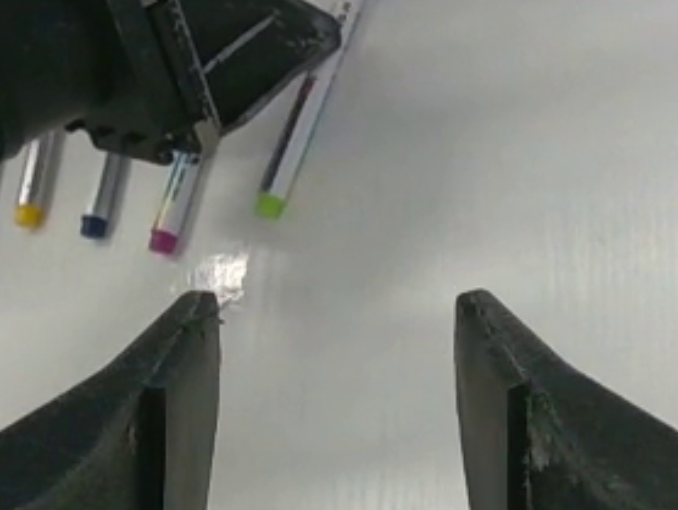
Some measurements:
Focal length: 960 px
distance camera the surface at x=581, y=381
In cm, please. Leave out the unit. 10.6
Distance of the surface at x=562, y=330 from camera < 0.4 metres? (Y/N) Y
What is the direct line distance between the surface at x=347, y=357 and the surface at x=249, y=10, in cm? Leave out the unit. 12.1
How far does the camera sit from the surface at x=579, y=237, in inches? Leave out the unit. 12.1
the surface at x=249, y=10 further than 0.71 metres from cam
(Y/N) N
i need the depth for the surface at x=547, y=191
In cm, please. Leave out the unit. 31.7
